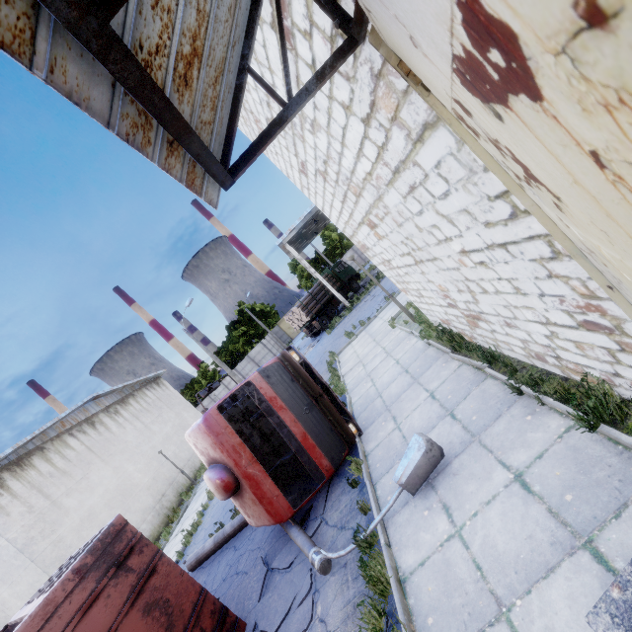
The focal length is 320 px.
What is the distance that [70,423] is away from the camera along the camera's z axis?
18.5m

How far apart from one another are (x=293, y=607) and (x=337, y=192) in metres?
7.27

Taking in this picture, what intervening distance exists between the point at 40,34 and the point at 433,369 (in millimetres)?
7953

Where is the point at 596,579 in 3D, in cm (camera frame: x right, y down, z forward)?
(238, 223, 268)

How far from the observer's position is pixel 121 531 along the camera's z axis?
5406mm

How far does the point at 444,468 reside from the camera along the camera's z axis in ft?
16.3

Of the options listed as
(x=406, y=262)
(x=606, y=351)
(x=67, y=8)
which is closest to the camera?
(x=67, y=8)

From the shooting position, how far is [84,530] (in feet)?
48.5

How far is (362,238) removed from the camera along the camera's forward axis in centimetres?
741

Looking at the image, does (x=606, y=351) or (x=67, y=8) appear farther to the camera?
(x=606, y=351)

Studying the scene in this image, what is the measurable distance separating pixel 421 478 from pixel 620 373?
291 cm

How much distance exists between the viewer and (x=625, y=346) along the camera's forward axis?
2.81 metres

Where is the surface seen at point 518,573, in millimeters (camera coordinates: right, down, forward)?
(2019, 2560, 3145)

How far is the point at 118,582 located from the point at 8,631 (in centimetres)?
656

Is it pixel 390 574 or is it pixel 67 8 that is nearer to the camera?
pixel 67 8

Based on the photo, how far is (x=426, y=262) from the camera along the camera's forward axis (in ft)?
17.1

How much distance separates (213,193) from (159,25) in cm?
105

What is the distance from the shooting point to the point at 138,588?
4965 millimetres

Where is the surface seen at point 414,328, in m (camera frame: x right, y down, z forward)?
(3.40, 0.43, 10.92)

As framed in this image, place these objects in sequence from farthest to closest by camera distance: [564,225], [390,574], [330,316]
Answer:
[330,316] → [390,574] → [564,225]

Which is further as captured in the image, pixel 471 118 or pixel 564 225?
pixel 564 225

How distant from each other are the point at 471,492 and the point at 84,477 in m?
19.9

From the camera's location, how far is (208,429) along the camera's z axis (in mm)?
6652
